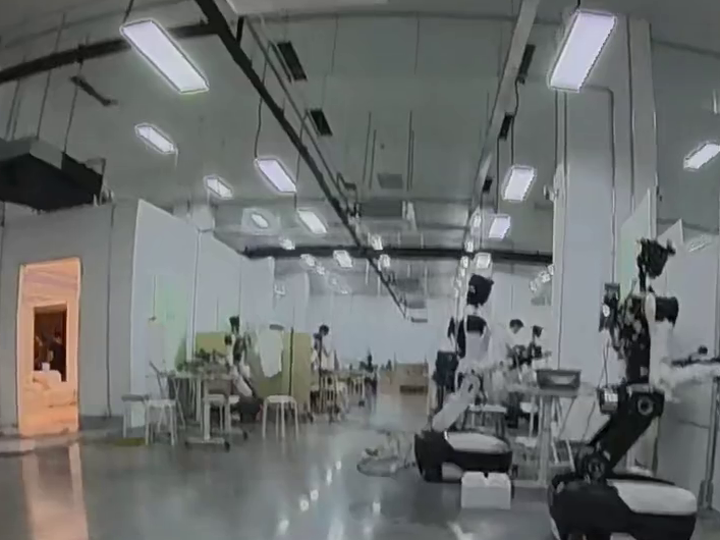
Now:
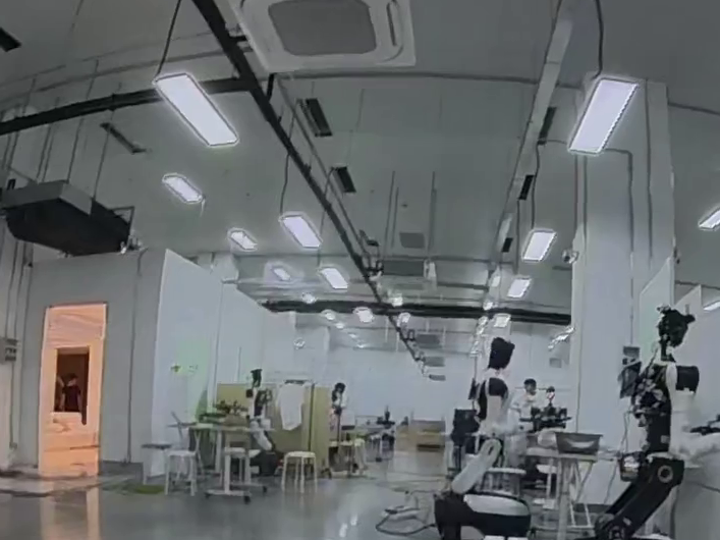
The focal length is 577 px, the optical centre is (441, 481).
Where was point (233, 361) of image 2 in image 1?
[211, 309]
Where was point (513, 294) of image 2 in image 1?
[494, 234]
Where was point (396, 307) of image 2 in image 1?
[376, 249]
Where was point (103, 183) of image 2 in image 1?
[73, 137]
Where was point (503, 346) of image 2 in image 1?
[481, 282]
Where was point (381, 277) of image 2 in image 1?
[359, 220]
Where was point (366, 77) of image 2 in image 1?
[338, 18]
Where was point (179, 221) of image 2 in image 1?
[153, 171]
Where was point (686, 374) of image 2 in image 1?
[666, 305]
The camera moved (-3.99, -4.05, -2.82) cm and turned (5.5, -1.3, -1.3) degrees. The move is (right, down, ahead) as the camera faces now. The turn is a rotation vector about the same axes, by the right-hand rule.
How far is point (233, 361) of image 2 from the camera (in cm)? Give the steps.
In image 1: (211, 309)
Lens distortion: too large to triangulate
Depth by eye: about 725.2 cm
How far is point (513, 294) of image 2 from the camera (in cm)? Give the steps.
In image 1: (494, 234)
Lens distortion: too large to triangulate
Depth by eye: about 715.8 cm
